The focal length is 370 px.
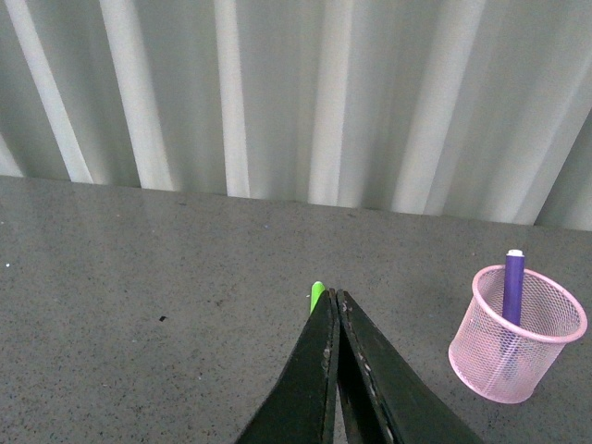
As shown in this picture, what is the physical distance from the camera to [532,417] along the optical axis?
1.082 feet

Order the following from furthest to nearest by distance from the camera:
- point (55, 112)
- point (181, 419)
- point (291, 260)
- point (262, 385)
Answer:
point (55, 112) > point (291, 260) > point (262, 385) > point (181, 419)

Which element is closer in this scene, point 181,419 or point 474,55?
point 181,419

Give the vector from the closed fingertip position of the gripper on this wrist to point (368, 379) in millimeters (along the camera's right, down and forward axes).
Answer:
(4, 7, -34)

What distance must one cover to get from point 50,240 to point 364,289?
17.42 inches

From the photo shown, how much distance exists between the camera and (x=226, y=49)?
1.650ft

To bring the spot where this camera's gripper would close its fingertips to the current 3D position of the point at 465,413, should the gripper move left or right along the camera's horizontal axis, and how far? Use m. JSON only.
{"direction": "right", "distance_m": 0.144}

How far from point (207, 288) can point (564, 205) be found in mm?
613

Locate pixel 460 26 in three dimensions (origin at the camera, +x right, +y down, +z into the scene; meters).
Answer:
(0.205, -0.252, 0.458)

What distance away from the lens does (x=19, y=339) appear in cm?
37.5

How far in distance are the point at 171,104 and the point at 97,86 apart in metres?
0.130

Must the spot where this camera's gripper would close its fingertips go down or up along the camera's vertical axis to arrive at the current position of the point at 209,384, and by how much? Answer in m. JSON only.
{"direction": "down", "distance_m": 0.125}

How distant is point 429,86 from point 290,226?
11.23 inches

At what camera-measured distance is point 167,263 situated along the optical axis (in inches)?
19.24

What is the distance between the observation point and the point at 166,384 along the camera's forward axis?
34.0 cm

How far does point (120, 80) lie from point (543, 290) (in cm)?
60.4

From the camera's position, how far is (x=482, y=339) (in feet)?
1.066

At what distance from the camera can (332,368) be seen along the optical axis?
70mm

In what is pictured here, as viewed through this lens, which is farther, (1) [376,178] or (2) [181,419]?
(1) [376,178]

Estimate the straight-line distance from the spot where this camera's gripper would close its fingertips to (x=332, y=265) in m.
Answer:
0.403

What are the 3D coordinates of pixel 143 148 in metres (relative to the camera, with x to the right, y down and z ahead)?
(-0.252, -0.131, 0.608)

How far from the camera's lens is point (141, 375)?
0.346 meters

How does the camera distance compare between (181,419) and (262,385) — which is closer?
(181,419)

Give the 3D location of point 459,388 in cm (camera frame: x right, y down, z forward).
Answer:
(15.7, 15.4, 35.2)

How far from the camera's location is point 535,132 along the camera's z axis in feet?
1.766

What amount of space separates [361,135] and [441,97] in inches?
4.82

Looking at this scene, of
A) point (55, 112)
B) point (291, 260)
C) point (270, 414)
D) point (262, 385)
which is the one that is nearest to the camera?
point (270, 414)
